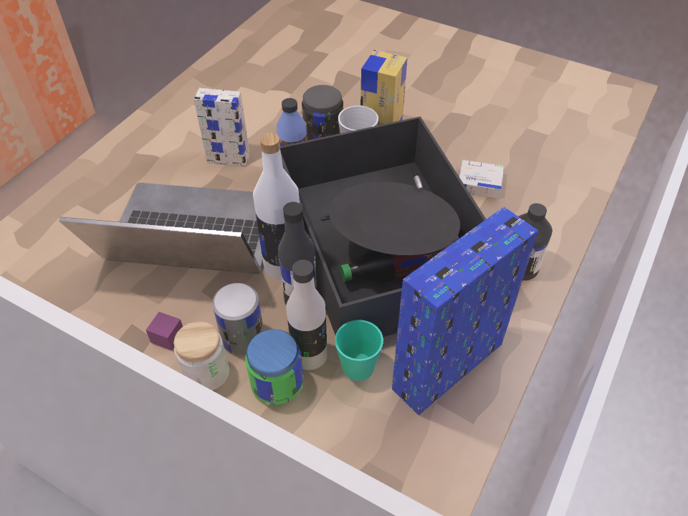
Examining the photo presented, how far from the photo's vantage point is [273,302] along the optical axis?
1.199m

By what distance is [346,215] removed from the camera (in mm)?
1182

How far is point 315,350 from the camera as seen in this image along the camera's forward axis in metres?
1.068

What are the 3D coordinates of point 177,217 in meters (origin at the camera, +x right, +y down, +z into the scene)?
(-0.328, -0.080, 1.319)

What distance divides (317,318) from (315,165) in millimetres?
441

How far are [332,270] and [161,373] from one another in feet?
1.986

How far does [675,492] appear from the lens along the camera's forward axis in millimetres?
1624

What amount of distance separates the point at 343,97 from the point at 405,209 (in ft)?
1.570

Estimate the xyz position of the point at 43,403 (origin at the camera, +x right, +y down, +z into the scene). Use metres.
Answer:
(-0.454, 0.219, 1.011)

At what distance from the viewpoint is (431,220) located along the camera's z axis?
1.203 metres

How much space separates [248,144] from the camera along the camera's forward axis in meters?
1.430

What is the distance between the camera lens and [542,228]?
114.4cm

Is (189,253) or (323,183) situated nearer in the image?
(189,253)

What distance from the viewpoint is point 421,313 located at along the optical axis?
87.4cm

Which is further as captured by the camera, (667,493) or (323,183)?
(667,493)

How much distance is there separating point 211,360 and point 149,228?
23.6 centimetres

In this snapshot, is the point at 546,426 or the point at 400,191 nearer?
the point at 400,191
